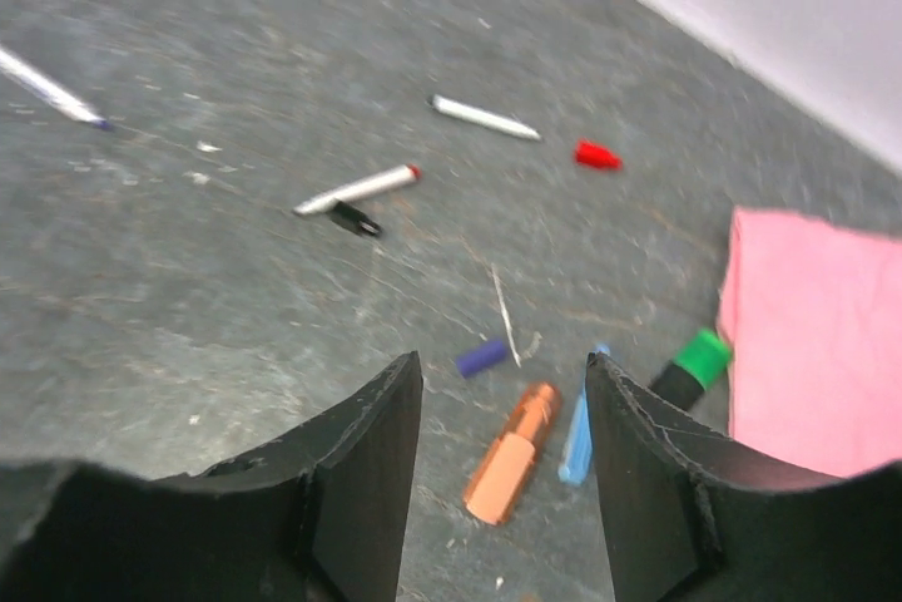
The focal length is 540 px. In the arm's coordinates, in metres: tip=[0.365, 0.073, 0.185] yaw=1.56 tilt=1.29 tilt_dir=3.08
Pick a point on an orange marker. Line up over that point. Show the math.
Orange marker: pixel (510, 455)
Going straight down, the gripper lands at: (459, 451)
Error right in the image ≈ 0.028 m
Error up in the image ≈ -0.004 m
Image right, in the arm's axes = (cos(yaw), sin(yaw)) = (cos(1.56), sin(1.56)) = (0.011, 1.000)
Image up, in the arm's axes = (-sin(yaw), cos(yaw)) = (-1.000, 0.011)
Move = error right · image right + error up · image up = 0.028 · (0.011, 1.000) + (-0.004) · (-1.000, 0.011) = (0.004, 0.028) m
Target = tip + move = (0.365, 0.073) + (0.004, 0.028) = (0.369, 0.101) m
Length of the move = √(0.004² + 0.028²) = 0.028 m
Lined up already (within 0.02 m)? 0.028 ≥ 0.02, so no
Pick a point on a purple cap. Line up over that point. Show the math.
Purple cap: pixel (480, 358)
Going straight down, the gripper lands at: (459, 451)
Error right in the image ≈ 0.010 m
Error up in the image ≈ 0.054 m
Image right, in the arm's axes = (cos(yaw), sin(yaw)) = (cos(1.56), sin(1.56)) = (0.011, 1.000)
Image up, in the arm's axes = (-sin(yaw), cos(yaw)) = (-1.000, 0.011)
Move = error right · image right + error up · image up = 0.010 · (0.011, 1.000) + 0.054 · (-1.000, 0.011) = (-0.054, 0.011) m
Target = tip + move = (0.365, 0.073) + (-0.054, 0.011) = (0.311, 0.084) m
Length of the move = √((-0.054)² + 0.011²) = 0.055 m
Lined up already (within 0.02 m)? 0.055 ≥ 0.02, so no
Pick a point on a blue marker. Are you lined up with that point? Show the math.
Blue marker: pixel (575, 439)
Going straight down, the gripper lands at: (459, 451)
Error right in the image ≈ 0.065 m
Error up in the image ≈ 0.006 m
Image right, in the arm's axes = (cos(yaw), sin(yaw)) = (cos(1.56), sin(1.56)) = (0.011, 1.000)
Image up, in the arm's axes = (-sin(yaw), cos(yaw)) = (-1.000, 0.011)
Move = error right · image right + error up · image up = 0.065 · (0.011, 1.000) + 0.006 · (-1.000, 0.011) = (-0.005, 0.065) m
Target = tip + move = (0.365, 0.073) + (-0.005, 0.065) = (0.360, 0.138) m
Length of the move = √((-0.005)² + 0.065²) = 0.065 m
Lined up (within 0.02 m)? 0.065 ≥ 0.02, so no
